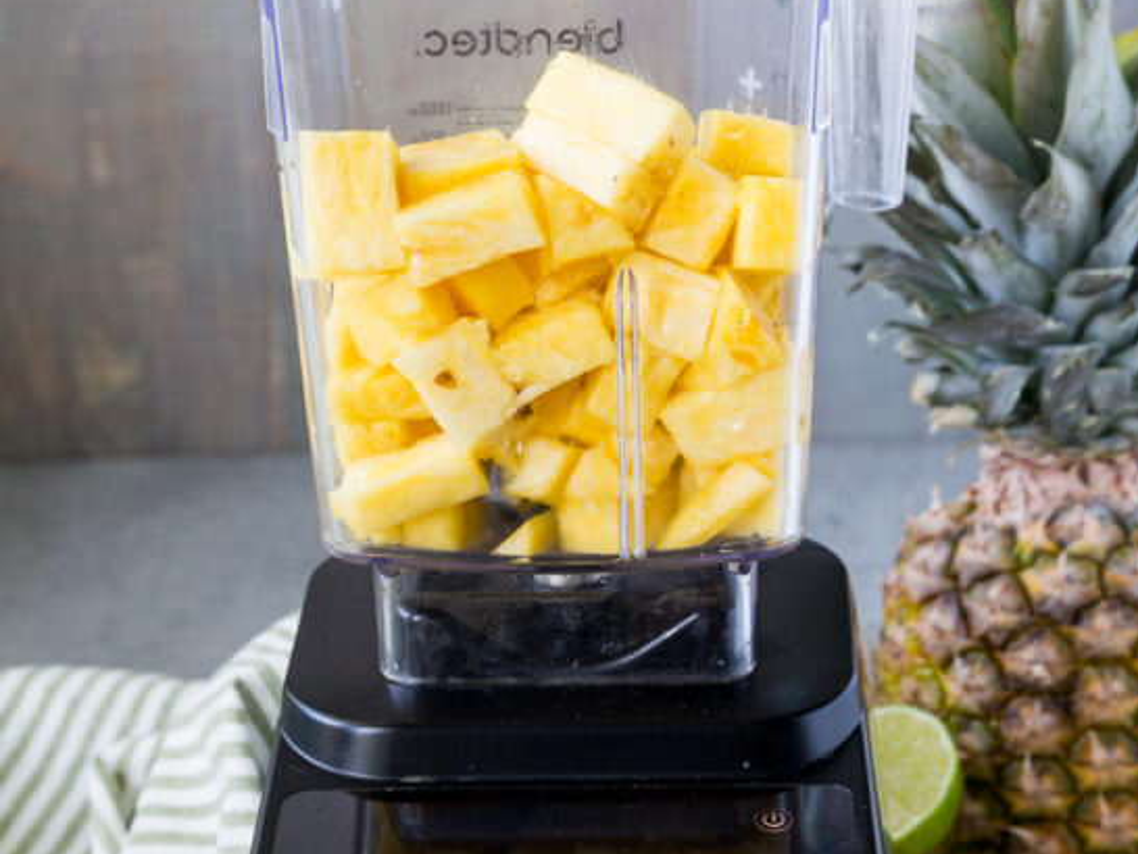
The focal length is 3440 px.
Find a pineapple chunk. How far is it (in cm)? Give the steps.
Pixel: (613, 111)
Edge pixels: (538, 80), (690, 144)
Apparent size = √((690 - 538)² + (144 - 80)²) = 165 px
Physical size ≈ 3.6 cm
Depth = focal length · physical size / apparent size = 3440 · 3.6 / 165 = 75.1 cm
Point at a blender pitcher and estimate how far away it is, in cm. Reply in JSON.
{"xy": [576, 130], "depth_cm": 74.4}
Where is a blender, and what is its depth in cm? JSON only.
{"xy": [570, 590], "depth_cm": 79.4}
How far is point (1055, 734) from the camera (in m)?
0.961
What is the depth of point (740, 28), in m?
0.774
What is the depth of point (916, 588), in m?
0.988
